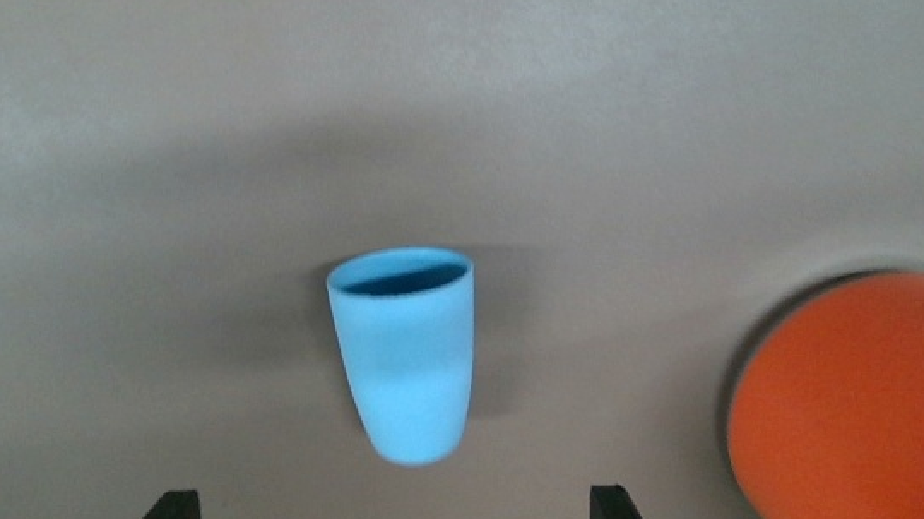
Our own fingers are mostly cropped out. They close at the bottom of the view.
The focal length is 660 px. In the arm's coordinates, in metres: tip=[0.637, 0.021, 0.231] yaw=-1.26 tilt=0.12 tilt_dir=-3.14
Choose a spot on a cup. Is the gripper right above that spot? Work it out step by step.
Cup: at (399, 302)
Going straight down, the gripper lands at: (428, 299)
Gap right in the picture ~ -0.014 m
Gap up in the picture ~ -0.001 m
Picture right, in the arm's axes = (cos(yaw), sin(yaw)) = (cos(-1.26), sin(-1.26)) = (0.306, -0.952)
Picture up, in the arm's axes = (-sin(yaw), cos(yaw)) = (0.952, 0.306)
Move = gap right * picture right + gap up * picture up = -0.014 * (0.306, -0.952) + (-0.001) * (0.952, 0.306) = (-0.005, 0.013) m
Target = tip + move = (0.637, 0.021) + (-0.005, 0.013) = (0.632, 0.034) m
Distance to move = sqrt((-0.005)**2 + 0.013**2) = 0.014 m
Lined up (within 0.02 m)? 0.014 < 0.02, so yes
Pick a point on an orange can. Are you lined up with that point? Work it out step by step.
Orange can: at (856, 417)
Going straight down, the gripper lands at: (428, 299)
Gap right in the picture ~ 0.198 m
Gap up in the picture ~ -0.047 m
Picture right, in the arm's axes = (cos(yaw), sin(yaw)) = (cos(-1.26), sin(-1.26)) = (0.306, -0.952)
Picture up, in the arm's axes = (-sin(yaw), cos(yaw)) = (0.952, 0.306)
Move = gap right * picture right + gap up * picture up = 0.198 * (0.306, -0.952) + (-0.047) * (0.952, 0.306) = (0.016, -0.203) m
Target = tip + move = (0.637, 0.021) + (0.016, -0.203) = (0.653, -0.182) m
Distance to move = sqrt(0.016**2 + (-0.203)**2) = 0.204 m
Lined up (within 0.02 m)? 0.204 >= 0.02, so no
